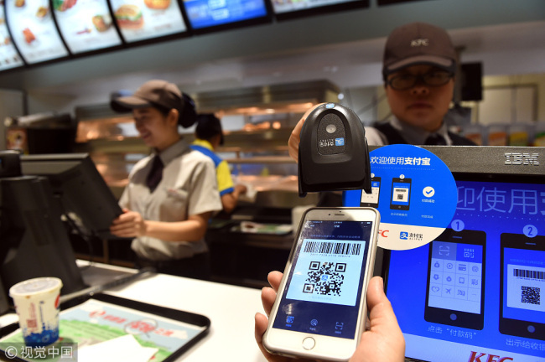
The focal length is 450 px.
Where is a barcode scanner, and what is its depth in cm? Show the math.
Pixel: (333, 152)
Endpoints: (331, 103), (334, 189)
Size in pixels = √((334 − 331)² + (189 − 103)²) = 86 px
Physical size ≈ 10.1 cm
Distance = focal length × physical size / size in pixels = 450 × 10.1 / 86 = 52.8 cm
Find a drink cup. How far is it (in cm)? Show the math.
Pixel: (38, 309)
Endpoints: (35, 278), (40, 346)
Size in pixels = √((40 − 35)² + (346 − 278)²) = 68 px
Physical size ≈ 10.4 cm
Distance = focal length × physical size / size in pixels = 450 × 10.4 / 68 = 68.8 cm
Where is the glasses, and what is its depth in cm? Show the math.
Pixel: (421, 78)
Endpoints: (386, 83), (453, 75)
Size in pixels = √((453 − 386)² + (83 − 75)²) = 67 px
Physical size ≈ 14.5 cm
Distance = focal length × physical size / size in pixels = 450 × 14.5 / 67 = 97.4 cm
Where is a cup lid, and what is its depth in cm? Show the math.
Pixel: (35, 287)
Endpoints: (9, 292), (61, 281)
Size in pixels = √((61 − 9)² + (292 − 281)²) = 53 px
Physical size ≈ 8.4 cm
Distance = focal length × physical size / size in pixels = 450 × 8.4 / 53 = 71.3 cm
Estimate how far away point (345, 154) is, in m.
0.512
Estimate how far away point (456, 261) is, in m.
0.553
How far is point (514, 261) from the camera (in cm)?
53.4
